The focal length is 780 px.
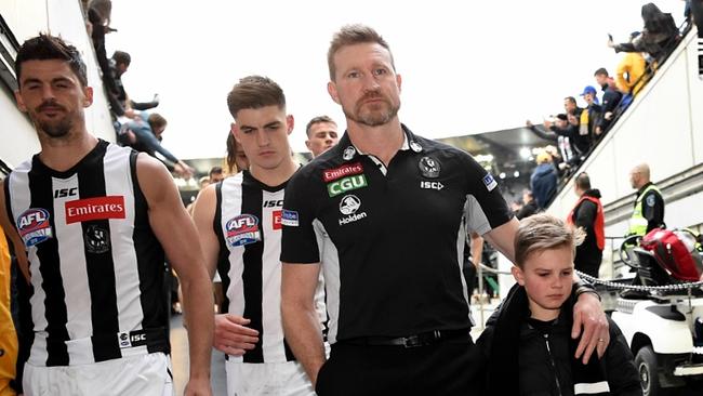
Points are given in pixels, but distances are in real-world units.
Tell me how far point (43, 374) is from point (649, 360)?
4585 millimetres

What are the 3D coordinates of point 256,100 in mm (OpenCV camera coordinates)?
(-411, -425, 3410)

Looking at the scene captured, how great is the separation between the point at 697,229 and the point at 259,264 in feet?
25.8

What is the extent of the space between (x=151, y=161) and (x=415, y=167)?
94cm

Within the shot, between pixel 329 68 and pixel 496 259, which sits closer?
pixel 329 68

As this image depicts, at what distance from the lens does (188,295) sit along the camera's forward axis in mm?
2719

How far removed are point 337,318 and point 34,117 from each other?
1.25 metres

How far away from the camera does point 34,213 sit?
2.66 m

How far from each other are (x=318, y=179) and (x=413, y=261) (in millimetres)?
425

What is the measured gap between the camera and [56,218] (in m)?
2.65

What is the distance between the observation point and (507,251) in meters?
2.79

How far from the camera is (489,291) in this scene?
18562 mm

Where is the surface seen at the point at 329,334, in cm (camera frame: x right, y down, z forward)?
(-7, 43, 248)

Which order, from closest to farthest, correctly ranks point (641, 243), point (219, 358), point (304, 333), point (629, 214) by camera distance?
point (304, 333), point (641, 243), point (219, 358), point (629, 214)

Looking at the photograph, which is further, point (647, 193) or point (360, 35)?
point (647, 193)

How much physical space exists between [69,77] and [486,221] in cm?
150

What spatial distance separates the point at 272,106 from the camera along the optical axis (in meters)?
3.44

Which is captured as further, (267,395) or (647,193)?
(647,193)

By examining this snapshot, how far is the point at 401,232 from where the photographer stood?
2.32 meters

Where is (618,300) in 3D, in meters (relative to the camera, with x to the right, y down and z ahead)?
(2.29, 0.88, 6.73)

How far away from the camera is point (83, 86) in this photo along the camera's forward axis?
2.77 m

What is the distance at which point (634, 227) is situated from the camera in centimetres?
874

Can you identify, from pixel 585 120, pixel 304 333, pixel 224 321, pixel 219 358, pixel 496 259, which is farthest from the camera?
pixel 496 259
